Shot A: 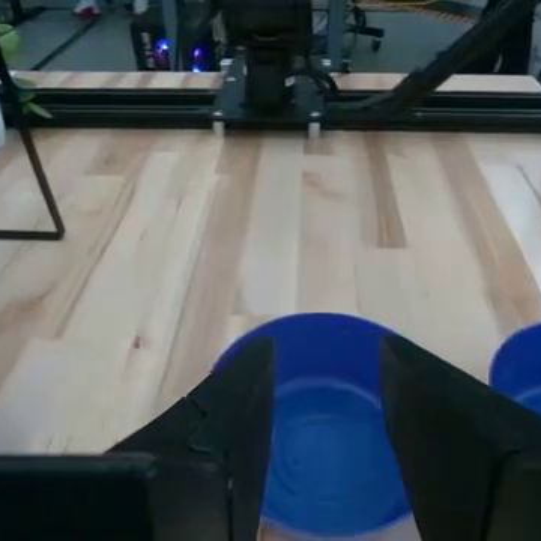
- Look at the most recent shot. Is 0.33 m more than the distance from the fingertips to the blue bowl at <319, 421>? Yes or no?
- yes
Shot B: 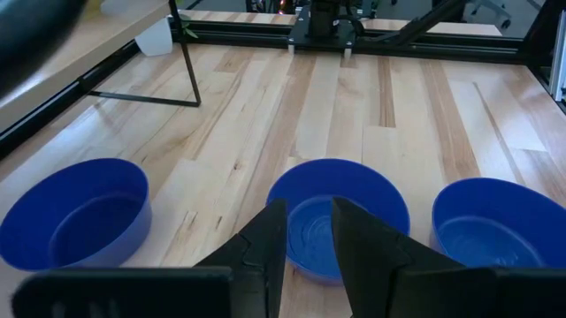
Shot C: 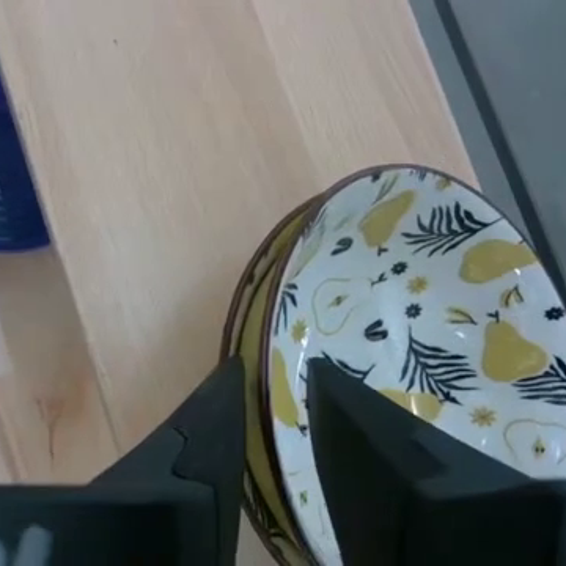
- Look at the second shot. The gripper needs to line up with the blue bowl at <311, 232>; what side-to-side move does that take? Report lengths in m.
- 0.015 m to the right
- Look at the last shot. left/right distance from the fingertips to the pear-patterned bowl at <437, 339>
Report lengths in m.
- 0.057 m to the right
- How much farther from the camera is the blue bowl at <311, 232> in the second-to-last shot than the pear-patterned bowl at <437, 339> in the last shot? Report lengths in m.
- 0.119 m
